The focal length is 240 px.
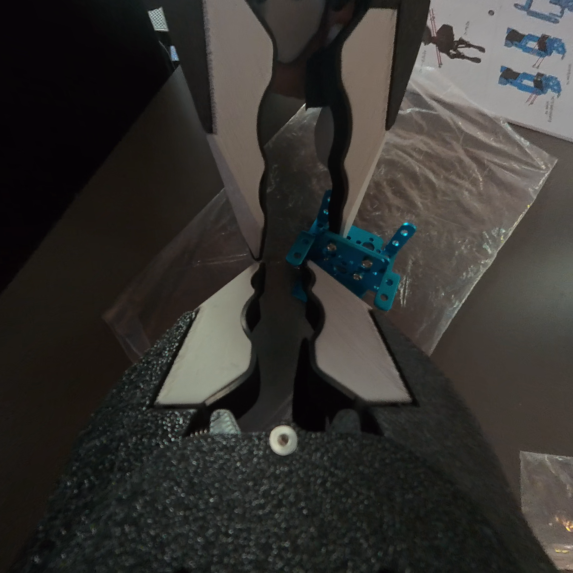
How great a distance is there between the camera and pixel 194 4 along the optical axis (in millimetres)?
80

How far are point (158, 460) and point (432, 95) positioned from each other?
10.68 inches

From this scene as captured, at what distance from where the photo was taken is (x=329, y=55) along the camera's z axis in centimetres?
10.0

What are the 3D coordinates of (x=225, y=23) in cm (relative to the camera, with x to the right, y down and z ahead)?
(-2.1, -9.2, 8.4)

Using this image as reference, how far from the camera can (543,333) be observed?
0.16 metres

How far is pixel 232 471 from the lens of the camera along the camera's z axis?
0.05m

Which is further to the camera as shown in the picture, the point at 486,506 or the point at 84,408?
the point at 84,408

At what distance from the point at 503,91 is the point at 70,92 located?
310mm

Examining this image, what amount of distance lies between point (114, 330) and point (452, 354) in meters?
0.21

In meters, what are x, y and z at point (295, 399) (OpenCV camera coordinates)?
(0.005, 0.068, 0.145)

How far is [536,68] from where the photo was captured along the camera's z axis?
0.20m

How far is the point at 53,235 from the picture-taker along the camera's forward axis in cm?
15.3

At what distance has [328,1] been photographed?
10.4 cm

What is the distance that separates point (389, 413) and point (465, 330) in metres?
0.14

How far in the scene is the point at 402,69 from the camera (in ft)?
0.34

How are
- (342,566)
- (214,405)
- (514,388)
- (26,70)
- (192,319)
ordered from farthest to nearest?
(514,388), (26,70), (192,319), (214,405), (342,566)

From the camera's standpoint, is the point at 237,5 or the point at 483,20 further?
the point at 483,20
